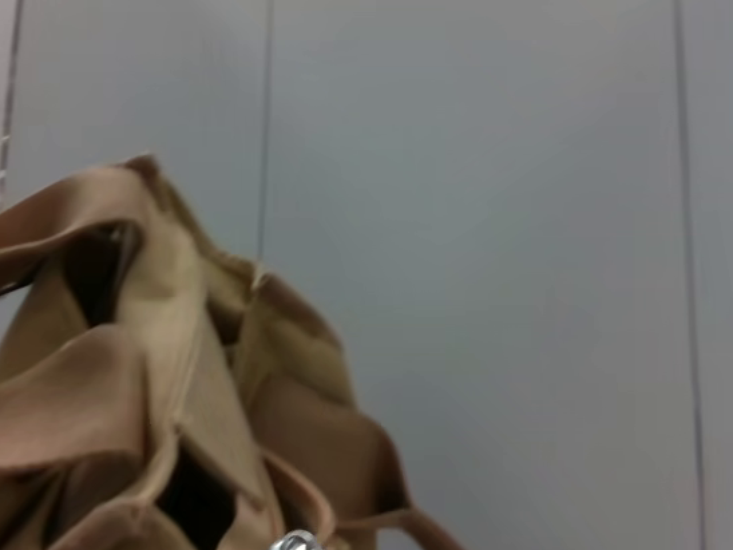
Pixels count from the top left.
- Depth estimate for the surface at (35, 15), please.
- Roughly 1000 millimeters from the viewpoint.
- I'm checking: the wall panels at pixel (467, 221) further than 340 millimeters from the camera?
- yes
